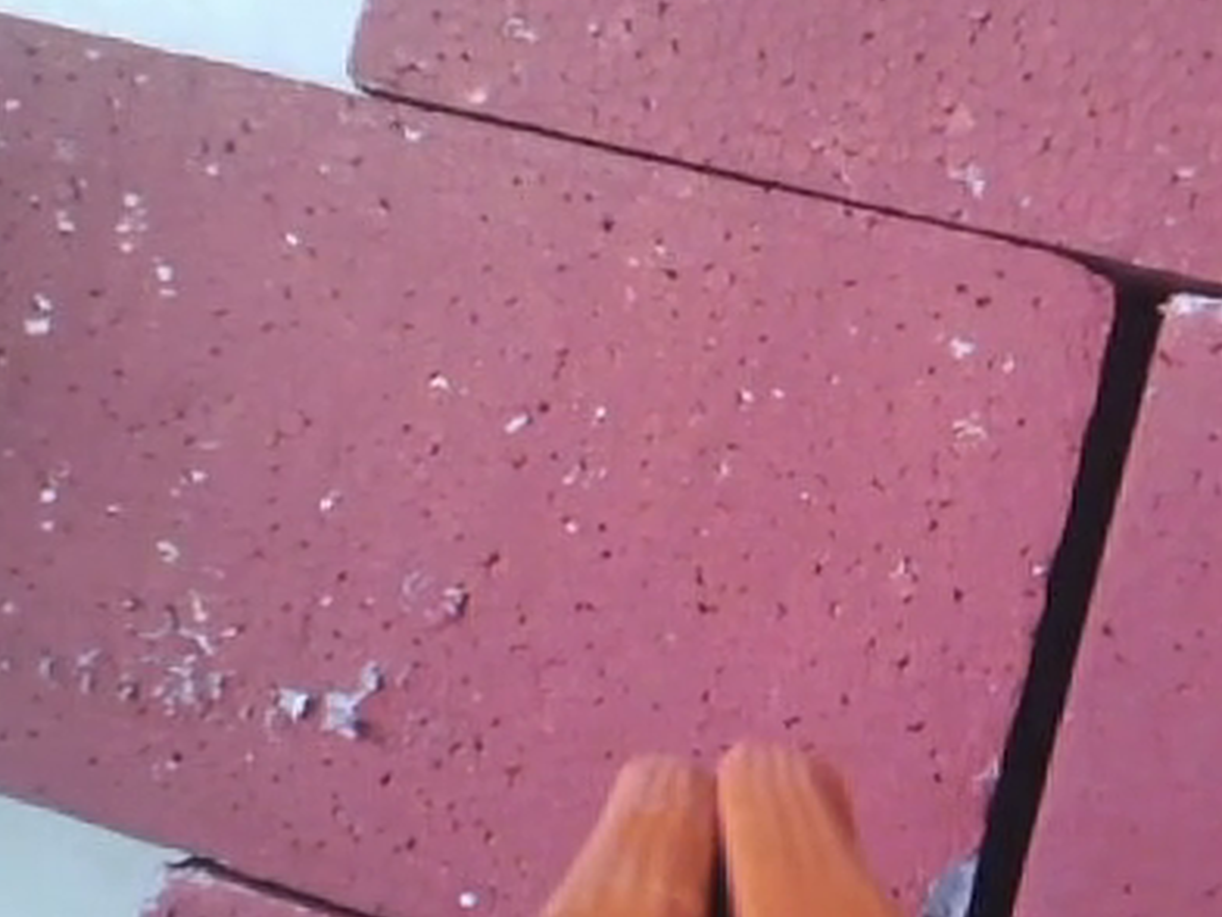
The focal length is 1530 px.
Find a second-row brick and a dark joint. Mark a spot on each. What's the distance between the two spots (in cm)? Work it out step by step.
Second-row brick: pixel (456, 431), depth ≈ 23.2 cm
Dark joint: pixel (1061, 603), depth ≈ 21.7 cm
Offset across the image ≈ 9.2 cm
Depth offset = 23.2 − 21.7 = 1.5 cm
Distance = √(offset across the image² + depth offset²) = √(9.2² + 1.5²) = 9.3 cm
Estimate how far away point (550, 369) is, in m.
0.230
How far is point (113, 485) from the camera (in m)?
0.242
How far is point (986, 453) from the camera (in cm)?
21.9
